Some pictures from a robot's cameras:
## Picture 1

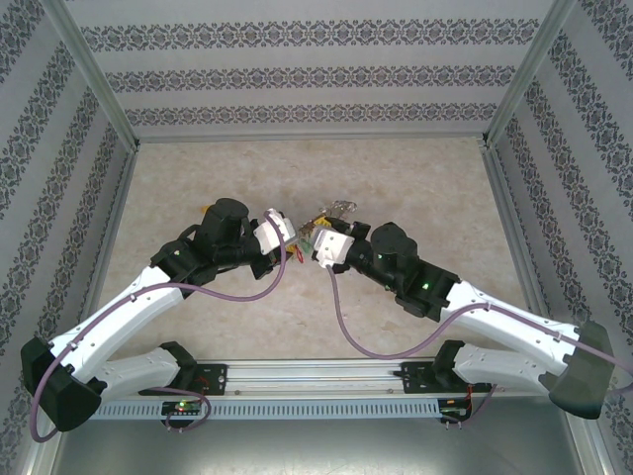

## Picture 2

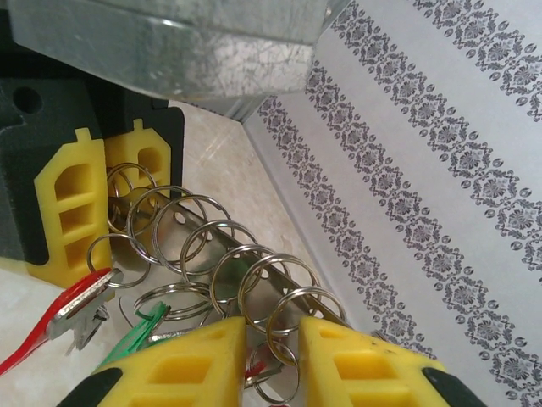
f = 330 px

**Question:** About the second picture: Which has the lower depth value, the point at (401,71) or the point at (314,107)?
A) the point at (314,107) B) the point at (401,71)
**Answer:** B) the point at (401,71)

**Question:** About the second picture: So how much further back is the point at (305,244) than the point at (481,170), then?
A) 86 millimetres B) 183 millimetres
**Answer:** B) 183 millimetres

